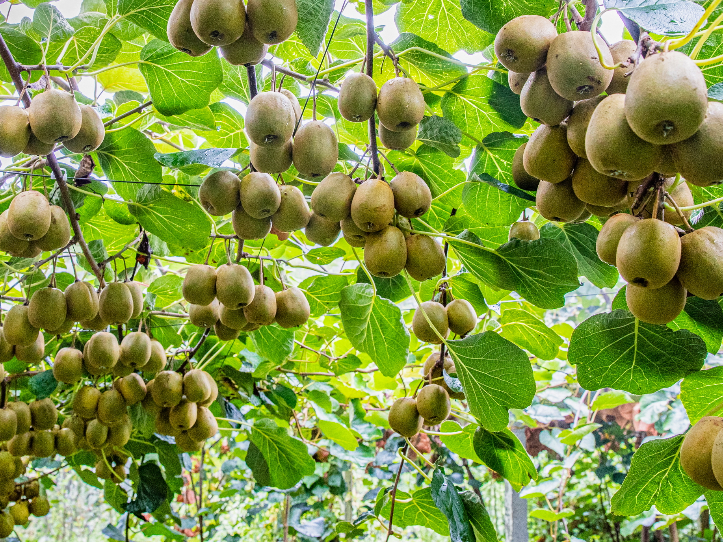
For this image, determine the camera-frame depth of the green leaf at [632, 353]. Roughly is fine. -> about 70 cm
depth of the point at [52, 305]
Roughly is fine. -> about 89 cm
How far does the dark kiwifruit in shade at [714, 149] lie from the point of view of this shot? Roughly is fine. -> about 47 cm
